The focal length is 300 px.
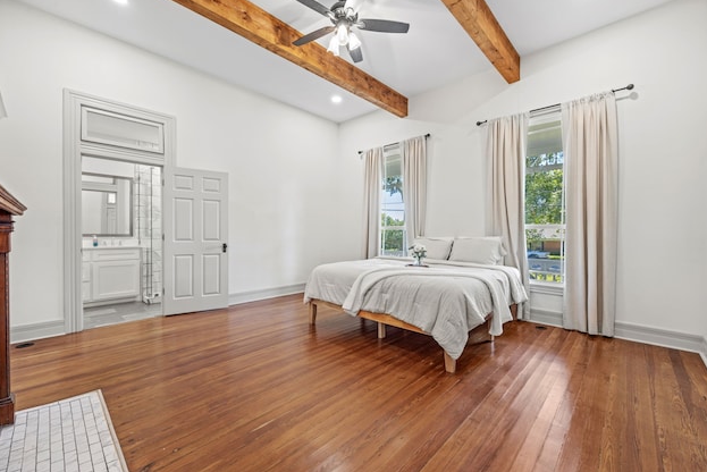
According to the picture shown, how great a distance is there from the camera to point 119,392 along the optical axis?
2.13 metres

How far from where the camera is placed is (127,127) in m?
3.81

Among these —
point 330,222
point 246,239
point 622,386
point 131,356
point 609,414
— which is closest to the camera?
point 609,414

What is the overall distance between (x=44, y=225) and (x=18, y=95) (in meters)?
1.35

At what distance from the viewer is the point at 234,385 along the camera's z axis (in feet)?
7.31

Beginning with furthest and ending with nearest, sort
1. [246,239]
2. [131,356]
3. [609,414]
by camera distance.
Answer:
1. [246,239]
2. [131,356]
3. [609,414]

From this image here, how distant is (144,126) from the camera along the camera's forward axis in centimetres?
395

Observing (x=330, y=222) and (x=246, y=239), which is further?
(x=330, y=222)

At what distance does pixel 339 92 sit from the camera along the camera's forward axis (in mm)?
5070

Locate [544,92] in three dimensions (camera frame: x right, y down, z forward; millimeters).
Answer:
(2449, -1846, 3804)

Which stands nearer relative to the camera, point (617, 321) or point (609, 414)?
point (609, 414)

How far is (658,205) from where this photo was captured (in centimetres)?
306

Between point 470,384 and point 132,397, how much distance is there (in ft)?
7.96

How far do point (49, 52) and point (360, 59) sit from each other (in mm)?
3394

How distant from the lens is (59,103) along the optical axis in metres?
3.30

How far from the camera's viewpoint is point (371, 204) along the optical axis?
5.67 meters

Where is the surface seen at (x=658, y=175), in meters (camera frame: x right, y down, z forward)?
(3.15, -0.63, 3.06)

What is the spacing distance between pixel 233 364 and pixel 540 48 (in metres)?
5.09

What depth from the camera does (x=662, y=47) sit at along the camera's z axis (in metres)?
3.06

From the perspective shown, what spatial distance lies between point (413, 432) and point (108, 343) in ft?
10.4

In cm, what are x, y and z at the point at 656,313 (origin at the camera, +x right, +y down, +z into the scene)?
(313, 80, 306)

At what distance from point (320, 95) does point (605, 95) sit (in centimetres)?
397
